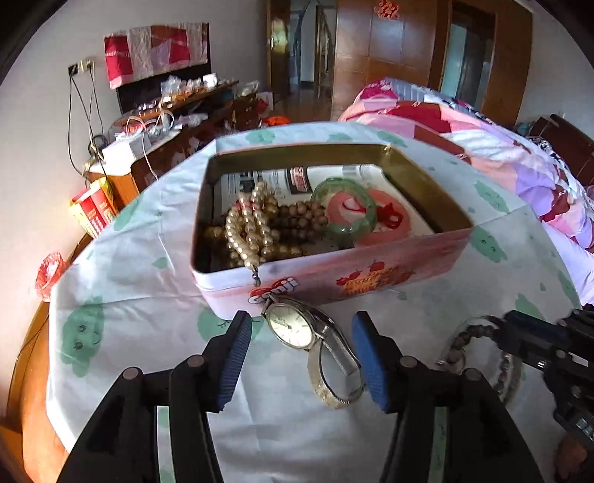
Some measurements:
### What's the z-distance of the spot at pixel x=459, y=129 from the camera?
57.9 centimeters

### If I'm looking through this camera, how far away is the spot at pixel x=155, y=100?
99.4 centimeters

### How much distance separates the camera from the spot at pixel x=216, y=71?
156.0 centimeters

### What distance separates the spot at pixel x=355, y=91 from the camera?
245.3 centimeters

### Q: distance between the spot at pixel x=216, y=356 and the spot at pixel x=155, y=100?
150.8 centimeters

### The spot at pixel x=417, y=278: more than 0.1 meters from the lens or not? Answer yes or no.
yes

